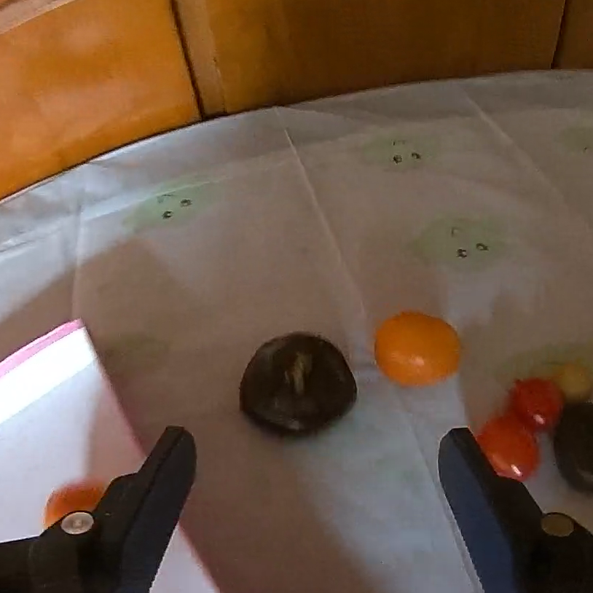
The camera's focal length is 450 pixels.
the shallow pink-rimmed white cardboard tray at <41, 422> depth: 19.5 cm
depth at the round orange at <418, 350>: 18.7 cm
width of the round orange at <418, 350> in scene: 3.9 cm
